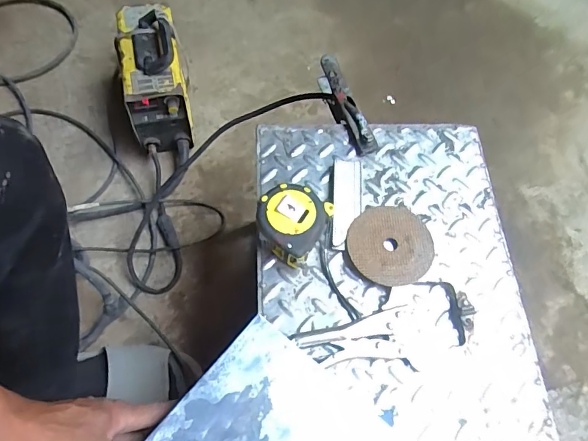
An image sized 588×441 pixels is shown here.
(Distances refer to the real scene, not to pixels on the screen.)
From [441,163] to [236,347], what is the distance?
35.8cm

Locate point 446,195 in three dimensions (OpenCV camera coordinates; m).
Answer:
(0.193, -0.032, 0.574)

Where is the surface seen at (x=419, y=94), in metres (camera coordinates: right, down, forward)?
(0.289, -0.291, 1.047)

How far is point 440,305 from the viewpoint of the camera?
0.508 meters

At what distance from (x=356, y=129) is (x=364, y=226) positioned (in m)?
0.139

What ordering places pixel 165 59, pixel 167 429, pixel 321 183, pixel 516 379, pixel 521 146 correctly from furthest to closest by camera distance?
pixel 521 146 > pixel 165 59 > pixel 321 183 > pixel 516 379 > pixel 167 429

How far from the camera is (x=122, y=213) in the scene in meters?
0.861

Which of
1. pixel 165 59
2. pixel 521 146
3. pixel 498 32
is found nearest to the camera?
pixel 165 59

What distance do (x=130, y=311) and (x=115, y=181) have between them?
0.259m

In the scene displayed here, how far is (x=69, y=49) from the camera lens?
1037 millimetres

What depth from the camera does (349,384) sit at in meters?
0.465

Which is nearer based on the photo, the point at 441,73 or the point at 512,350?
the point at 512,350

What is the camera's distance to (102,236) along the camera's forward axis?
821 mm

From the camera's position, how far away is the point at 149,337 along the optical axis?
0.777 m

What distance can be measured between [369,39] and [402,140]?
62.1 centimetres

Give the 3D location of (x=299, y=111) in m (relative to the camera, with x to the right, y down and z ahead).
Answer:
(0.012, -0.234, 0.971)

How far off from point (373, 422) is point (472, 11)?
1.087 meters

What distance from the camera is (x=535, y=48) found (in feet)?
3.650

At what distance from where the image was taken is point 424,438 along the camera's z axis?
0.449 m

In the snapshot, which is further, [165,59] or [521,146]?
[521,146]

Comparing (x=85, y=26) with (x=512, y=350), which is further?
(x=85, y=26)

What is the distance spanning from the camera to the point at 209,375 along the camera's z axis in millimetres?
398

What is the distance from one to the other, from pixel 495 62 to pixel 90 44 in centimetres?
94.9
